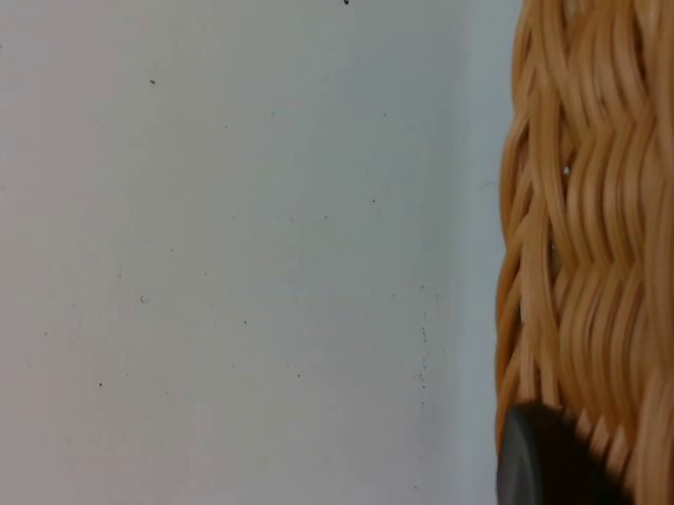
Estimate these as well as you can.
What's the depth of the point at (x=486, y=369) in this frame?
0.329 m.

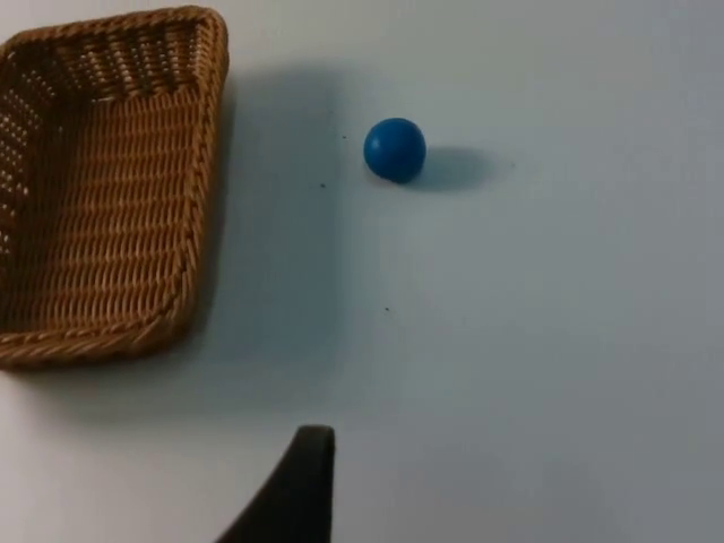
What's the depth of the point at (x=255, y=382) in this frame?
0.425 m.

